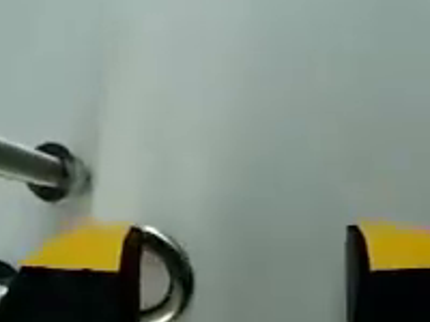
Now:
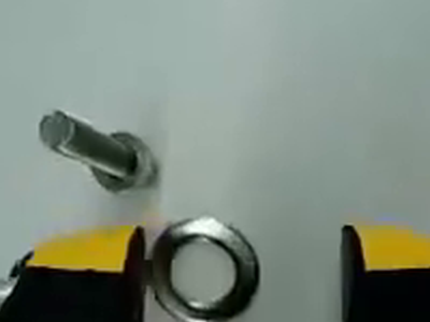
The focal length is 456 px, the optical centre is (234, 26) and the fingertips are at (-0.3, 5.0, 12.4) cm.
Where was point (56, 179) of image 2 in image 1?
out of view
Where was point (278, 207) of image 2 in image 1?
[214, 212]
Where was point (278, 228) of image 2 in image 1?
[225, 233]
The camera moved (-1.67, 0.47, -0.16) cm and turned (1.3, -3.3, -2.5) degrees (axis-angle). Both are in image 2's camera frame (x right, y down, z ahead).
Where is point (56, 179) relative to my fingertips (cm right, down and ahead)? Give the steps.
In image 1: out of view, so can't triangulate
Depth ≈ 14.9 cm
Right of the camera ≈ -6.4 cm
Down from the camera ≈ 5.5 cm
From the fingertips = (right, down, depth) - fingertips = (-6.4, 5.5, 14.9) - (-0.3, 5.0, 12.4) = (-6.1, 0.5, 2.5) cm
If I closed now, would that point be between the fingertips? no
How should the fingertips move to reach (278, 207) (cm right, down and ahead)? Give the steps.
In image 1: (214, 212)
Lens distortion: too large to triangulate
Depth ≈ 14.1 cm
Right of the camera ≈ 1.4 cm
Down from the camera ≈ 5.9 cm
From the fingertips = (right, down, depth) - fingertips = (1.4, 5.9, 14.1) - (-0.3, 5.0, 12.4) = (1.7, 0.9, 1.7) cm
If I closed now, would that point be between the fingertips? no
